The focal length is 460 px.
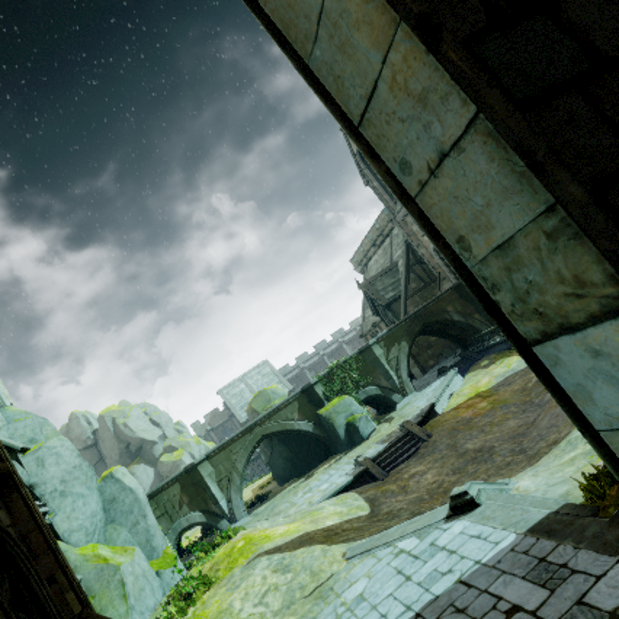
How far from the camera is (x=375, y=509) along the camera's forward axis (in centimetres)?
1746

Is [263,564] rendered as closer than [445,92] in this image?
No

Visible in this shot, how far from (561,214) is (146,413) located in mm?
65884

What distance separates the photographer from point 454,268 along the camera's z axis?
2981mm

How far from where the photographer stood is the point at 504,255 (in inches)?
103

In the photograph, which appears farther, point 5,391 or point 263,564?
point 5,391

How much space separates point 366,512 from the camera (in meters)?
17.5

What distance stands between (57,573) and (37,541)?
0.54m

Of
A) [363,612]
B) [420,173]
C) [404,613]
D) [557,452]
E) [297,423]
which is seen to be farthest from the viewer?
[297,423]

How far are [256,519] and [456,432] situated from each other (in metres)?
13.4

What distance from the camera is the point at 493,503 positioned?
398 inches

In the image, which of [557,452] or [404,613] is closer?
[404,613]

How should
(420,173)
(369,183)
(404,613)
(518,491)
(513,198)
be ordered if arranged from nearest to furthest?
(513,198) → (420,173) → (404,613) → (518,491) → (369,183)

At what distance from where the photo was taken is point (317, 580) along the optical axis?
1197cm

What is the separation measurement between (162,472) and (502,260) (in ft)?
197

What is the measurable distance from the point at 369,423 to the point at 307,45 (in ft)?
92.9

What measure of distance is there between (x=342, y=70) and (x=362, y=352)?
102ft

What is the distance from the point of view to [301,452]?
31580 millimetres

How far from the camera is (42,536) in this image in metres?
6.36

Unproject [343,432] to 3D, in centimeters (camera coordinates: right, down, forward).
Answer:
(215, 797, 2974)

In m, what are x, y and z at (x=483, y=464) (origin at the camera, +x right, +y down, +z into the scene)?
(5.98, 5.40, 16.28)

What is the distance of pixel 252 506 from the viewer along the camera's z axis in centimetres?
3156

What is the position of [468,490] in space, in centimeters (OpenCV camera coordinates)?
(358, 412, 1060)
